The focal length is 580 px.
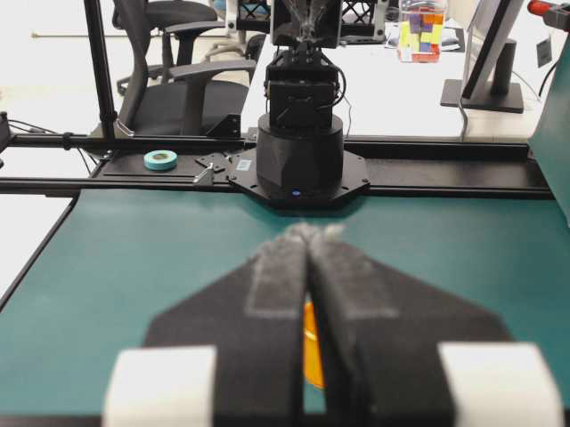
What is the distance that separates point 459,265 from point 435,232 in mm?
72

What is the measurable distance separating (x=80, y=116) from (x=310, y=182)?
261.7 cm

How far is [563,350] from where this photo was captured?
526 mm

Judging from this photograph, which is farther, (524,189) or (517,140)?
(517,140)

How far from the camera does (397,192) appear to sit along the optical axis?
78.4cm

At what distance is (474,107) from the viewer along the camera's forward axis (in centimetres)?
109.9

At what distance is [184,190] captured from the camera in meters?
0.797

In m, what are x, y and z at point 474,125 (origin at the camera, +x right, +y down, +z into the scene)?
(0.338, -0.170, 1.013)

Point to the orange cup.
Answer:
(309, 351)

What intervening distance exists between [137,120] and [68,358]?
1.160 meters

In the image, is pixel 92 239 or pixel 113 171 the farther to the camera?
pixel 113 171

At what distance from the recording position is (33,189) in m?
0.796

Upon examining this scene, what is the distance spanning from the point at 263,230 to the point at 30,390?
33.2 centimetres

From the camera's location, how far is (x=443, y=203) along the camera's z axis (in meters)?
0.775

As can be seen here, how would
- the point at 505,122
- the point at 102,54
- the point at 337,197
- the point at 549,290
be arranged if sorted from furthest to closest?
the point at 505,122, the point at 102,54, the point at 337,197, the point at 549,290

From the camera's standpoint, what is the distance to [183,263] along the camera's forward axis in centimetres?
65.1

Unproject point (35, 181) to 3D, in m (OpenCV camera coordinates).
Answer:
(-0.339, -0.056, 0.797)

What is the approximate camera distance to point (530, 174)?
851 mm
